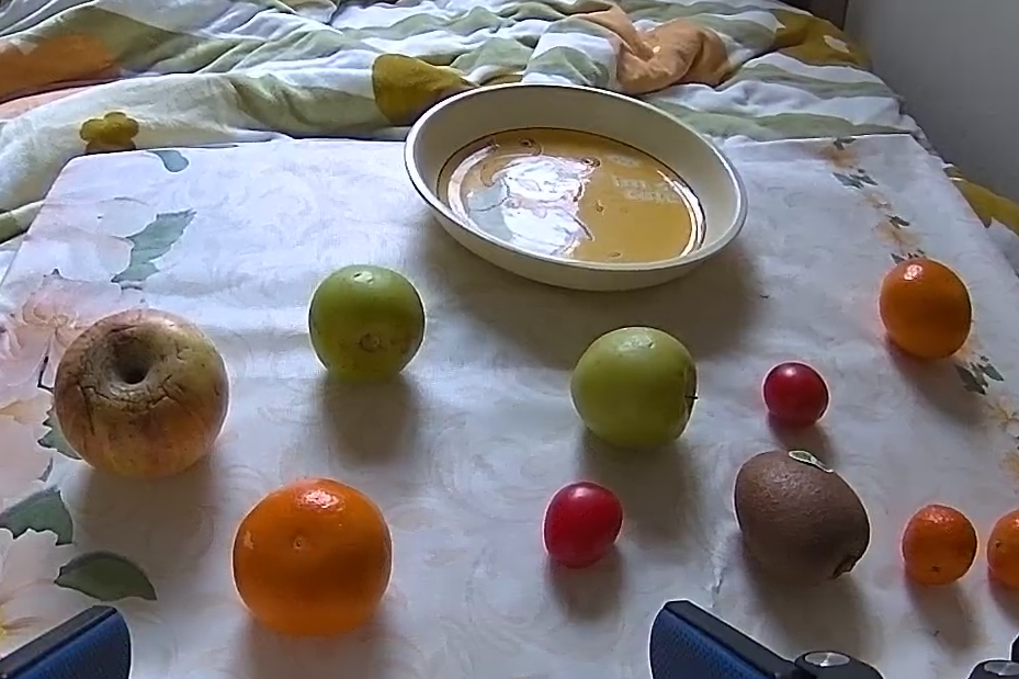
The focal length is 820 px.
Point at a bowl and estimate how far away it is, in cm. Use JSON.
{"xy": [460, 123], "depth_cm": 47.8}
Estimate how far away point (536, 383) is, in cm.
36.9
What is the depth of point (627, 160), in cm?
48.1
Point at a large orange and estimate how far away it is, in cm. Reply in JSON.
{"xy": [314, 549], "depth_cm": 26.8}
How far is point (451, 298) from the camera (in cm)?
40.6
